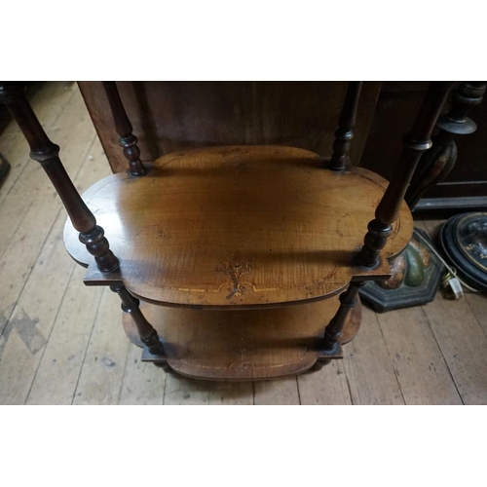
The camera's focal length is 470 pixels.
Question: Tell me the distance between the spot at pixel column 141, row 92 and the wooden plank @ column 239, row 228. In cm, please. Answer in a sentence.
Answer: The straight-line distance between the spot at pixel column 141, row 92 and the wooden plank @ column 239, row 228 is 36.0 cm.

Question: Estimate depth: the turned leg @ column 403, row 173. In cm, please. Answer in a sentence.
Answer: From the lens, the turned leg @ column 403, row 173 is about 65.4 cm away.

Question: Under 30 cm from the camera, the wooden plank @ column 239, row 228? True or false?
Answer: false

